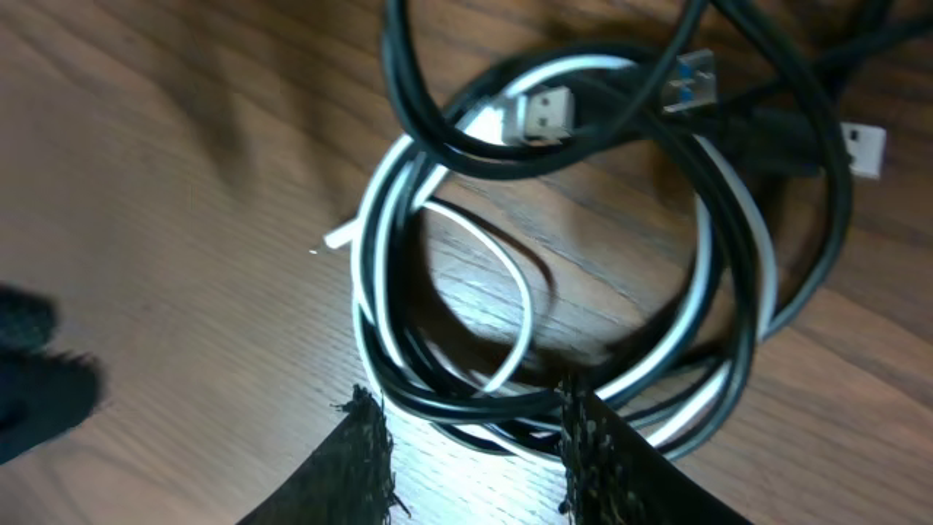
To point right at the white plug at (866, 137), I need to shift 0.10 meters right and 0.05 meters up.
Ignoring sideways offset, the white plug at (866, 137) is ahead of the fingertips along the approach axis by 0.05 meters.
